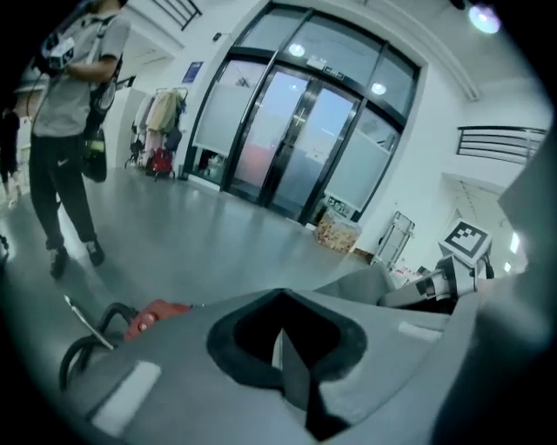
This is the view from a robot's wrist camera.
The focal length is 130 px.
distance from camera to point (349, 192)? No need to be exact. Write numbers in words.

seven feet

Need to know the nearer one: point (307, 232) or point (370, 280).

point (370, 280)

How distant is point (290, 170) from point (386, 189)? No need to be exact. Write numbers in words.

five feet

Quick one: depth of point (386, 189)? No need to be exact. Write numbers in words.

six feet

Please tell me the depth of point (392, 207) as seen from the camera. No need to be exact. Write numbers in words.

six feet

Looking at this photo, what's the depth of point (293, 173)? No need to be exact. Write numbers in words.

seven feet

In this picture, how far from the camera is point (290, 170)? No need to be exact. Write numbers in words.

seven feet

Point (370, 280) is how far from point (392, 207)? No need to be exact. Write numbers in words.

eight feet

